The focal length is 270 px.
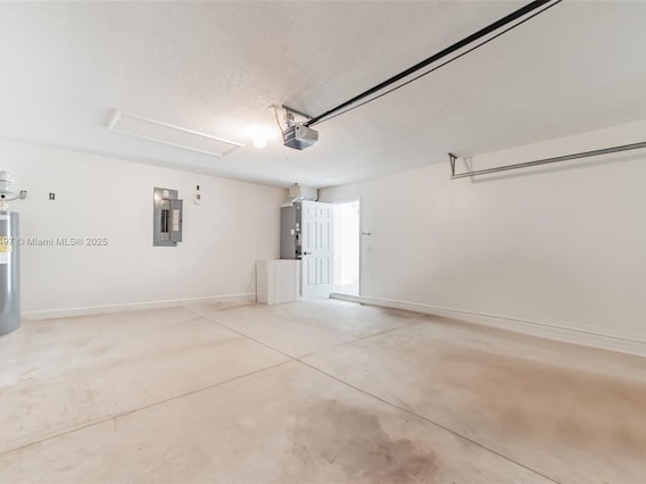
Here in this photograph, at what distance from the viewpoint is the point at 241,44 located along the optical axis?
1.95 meters

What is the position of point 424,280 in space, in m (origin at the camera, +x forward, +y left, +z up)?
(4.85, -1.81, -0.68)

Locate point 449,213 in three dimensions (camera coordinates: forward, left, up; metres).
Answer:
(4.60, -2.14, 0.49)

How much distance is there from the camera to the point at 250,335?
11.4 feet

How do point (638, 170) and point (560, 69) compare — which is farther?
point (638, 170)

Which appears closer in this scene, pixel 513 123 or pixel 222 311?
pixel 513 123

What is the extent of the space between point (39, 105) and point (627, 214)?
654 cm

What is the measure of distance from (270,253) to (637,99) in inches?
239

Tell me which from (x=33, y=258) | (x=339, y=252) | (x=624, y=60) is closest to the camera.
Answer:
(x=624, y=60)

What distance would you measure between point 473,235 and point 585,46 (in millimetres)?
2741

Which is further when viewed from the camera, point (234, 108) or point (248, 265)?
point (248, 265)

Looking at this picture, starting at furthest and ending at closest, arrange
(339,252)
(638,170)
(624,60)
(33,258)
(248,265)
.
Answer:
(339,252) → (248,265) → (33,258) → (638,170) → (624,60)

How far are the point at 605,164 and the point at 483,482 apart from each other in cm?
386

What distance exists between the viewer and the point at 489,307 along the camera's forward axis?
4.09 m

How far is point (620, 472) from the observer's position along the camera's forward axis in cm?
139

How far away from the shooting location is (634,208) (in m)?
3.07

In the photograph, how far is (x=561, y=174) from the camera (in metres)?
3.54

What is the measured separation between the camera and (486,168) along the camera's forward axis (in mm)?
4186

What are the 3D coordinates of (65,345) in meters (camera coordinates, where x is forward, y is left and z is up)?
(3.02, 2.82, -1.14)

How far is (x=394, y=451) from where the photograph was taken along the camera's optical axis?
1499mm

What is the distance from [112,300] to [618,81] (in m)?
6.90

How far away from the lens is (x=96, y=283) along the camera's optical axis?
447cm

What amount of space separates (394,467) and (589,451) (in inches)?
45.2
